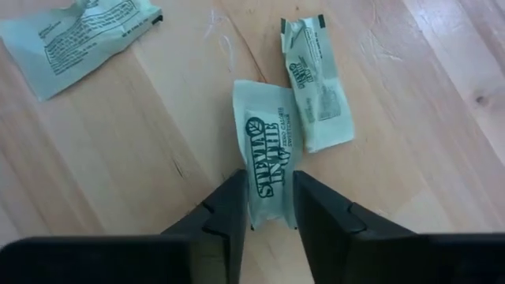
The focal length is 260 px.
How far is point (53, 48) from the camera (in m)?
0.10
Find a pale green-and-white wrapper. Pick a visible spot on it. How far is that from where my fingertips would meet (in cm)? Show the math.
Where the fingertips would meet: pixel (275, 184), depth: about 10.9 cm
Pale green-and-white wrapper: pixel (267, 119), depth: about 10.7 cm
Ahead = object depth - fingertip depth = 10.7 - 10.9 = -0.2 cm
Right of the fingertips: about -0.4 cm
Down from the fingertips: about -2.7 cm
Distance = sqrt(ahead^2 + right^2 + down^2) = sqrt((-0.2)^2 + (-0.4)^2 + (-2.7)^2) = 2.7 cm
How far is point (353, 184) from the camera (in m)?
0.12
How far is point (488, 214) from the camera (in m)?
0.13
